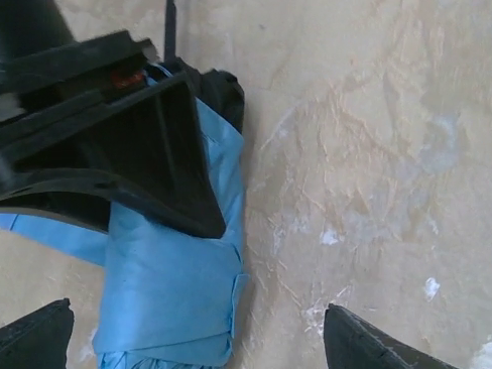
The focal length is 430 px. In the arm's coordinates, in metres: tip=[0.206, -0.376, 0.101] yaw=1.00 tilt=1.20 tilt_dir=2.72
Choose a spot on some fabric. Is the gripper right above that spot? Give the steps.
Fabric: pixel (174, 272)
Going straight down, the gripper lands at: (259, 341)
Error right in the image ≈ -0.024 m
Error up in the image ≈ 0.025 m
Image right, in the arm's axes = (cos(yaw), sin(yaw)) = (cos(1.00), sin(1.00)) = (0.540, 0.841)
Image up, in the arm's axes = (-sin(yaw), cos(yaw)) = (-0.841, 0.540)
Move = error right * image right + error up * image up = -0.024 * (0.540, 0.841) + 0.025 * (-0.841, 0.540) = (-0.034, -0.007) m
Goal = tip + move = (0.206, -0.376) + (-0.034, -0.007) = (0.172, -0.383) m
Distance to move = sqrt((-0.034)^2 + (-0.007)^2) = 0.035 m
Lined up (within 0.02 m)? 0.035 >= 0.02, so no
